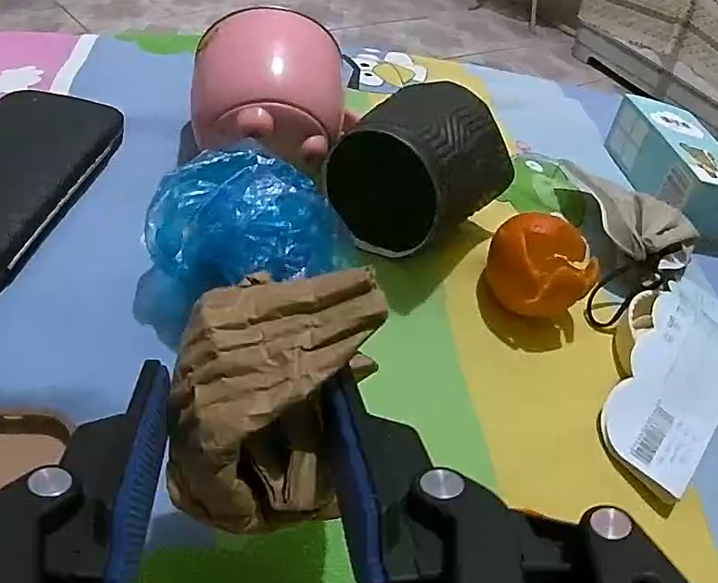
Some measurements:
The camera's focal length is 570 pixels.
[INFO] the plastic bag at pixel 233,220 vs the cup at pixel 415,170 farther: The cup.
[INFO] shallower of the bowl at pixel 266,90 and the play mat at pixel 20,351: The play mat.
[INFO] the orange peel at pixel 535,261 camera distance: 9.0 in.
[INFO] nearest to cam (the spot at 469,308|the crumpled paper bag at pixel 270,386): The crumpled paper bag at pixel 270,386.
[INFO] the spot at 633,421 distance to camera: 8.3 in.
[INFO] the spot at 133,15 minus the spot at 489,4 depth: -31.2 in.
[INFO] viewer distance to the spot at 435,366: 8.7 in.
